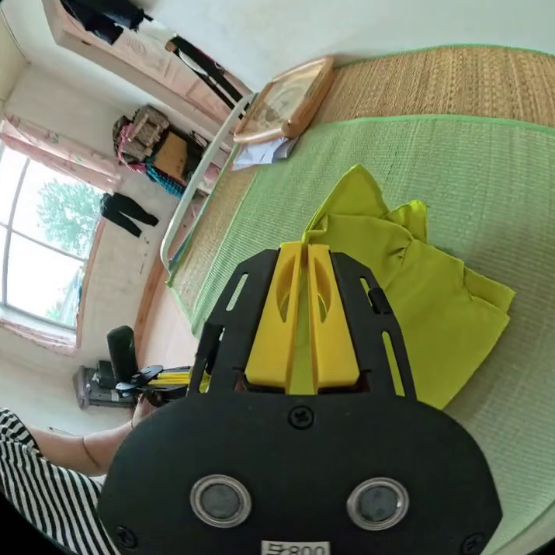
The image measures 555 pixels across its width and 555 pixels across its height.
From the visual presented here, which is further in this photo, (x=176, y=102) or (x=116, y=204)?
(x=116, y=204)

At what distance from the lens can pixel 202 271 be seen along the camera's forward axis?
2.645ft

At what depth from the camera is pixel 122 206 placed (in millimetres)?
2448

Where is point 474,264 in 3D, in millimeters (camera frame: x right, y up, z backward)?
(291, 11, -239)

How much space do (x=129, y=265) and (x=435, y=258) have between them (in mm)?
3824

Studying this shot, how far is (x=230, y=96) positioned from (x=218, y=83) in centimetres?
10.9

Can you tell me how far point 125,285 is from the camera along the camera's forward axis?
10.360 feet

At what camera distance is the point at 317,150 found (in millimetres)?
532

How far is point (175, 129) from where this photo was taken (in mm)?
2000

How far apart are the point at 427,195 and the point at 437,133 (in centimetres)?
15.5

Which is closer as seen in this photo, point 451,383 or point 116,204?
point 451,383

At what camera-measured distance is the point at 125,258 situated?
297.2 centimetres

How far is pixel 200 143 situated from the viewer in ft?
6.888

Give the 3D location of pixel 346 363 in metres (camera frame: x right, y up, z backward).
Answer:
(0.022, -0.028, -0.066)

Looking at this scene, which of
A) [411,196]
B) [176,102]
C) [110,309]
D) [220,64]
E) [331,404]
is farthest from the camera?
[110,309]

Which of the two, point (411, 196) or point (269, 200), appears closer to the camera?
point (411, 196)

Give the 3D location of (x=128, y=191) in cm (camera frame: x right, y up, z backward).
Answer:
(-206.5, 109.1, -244.7)

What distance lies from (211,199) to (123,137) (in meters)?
1.887

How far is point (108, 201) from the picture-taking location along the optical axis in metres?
2.319

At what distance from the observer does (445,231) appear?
10.96 inches

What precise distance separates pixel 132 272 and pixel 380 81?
3.846 m

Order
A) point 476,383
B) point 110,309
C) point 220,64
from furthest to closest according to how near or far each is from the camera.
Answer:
point 110,309 → point 220,64 → point 476,383

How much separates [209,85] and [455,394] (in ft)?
5.264
